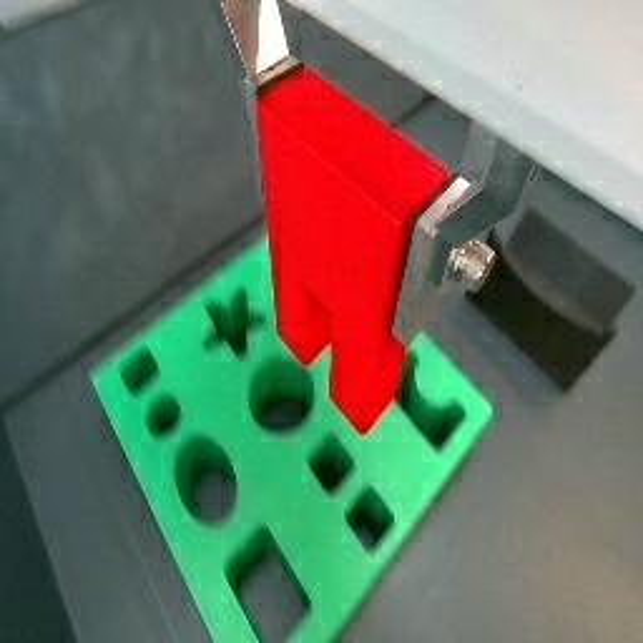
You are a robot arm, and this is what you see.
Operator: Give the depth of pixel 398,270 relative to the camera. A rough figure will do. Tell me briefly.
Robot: Roughly 12cm.
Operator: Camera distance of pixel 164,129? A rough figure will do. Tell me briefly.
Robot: It's roughly 40cm from the lens.
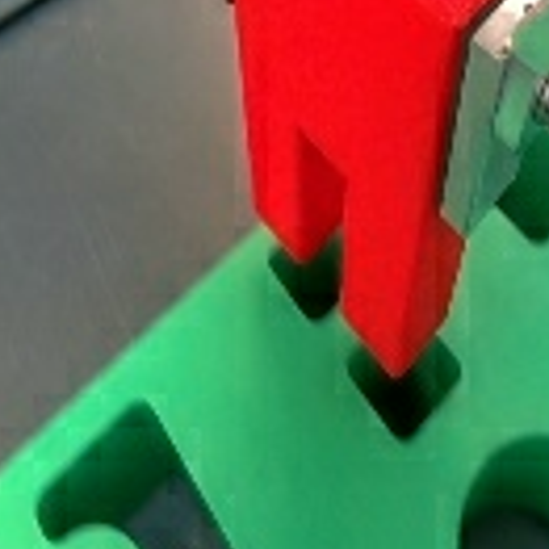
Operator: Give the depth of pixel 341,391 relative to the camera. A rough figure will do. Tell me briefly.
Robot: Roughly 20cm.
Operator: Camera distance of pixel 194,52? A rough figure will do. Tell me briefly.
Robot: It's roughly 33cm from the lens.
